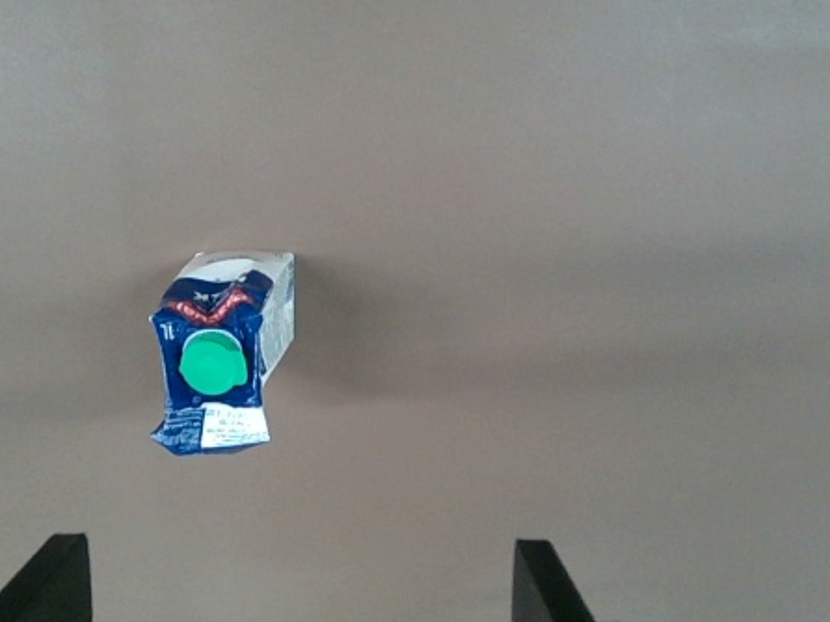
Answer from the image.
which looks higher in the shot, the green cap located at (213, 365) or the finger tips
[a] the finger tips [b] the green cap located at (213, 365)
b
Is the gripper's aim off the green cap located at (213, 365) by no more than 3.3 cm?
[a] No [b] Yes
a
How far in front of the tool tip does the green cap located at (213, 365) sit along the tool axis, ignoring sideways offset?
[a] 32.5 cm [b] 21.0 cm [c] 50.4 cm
b
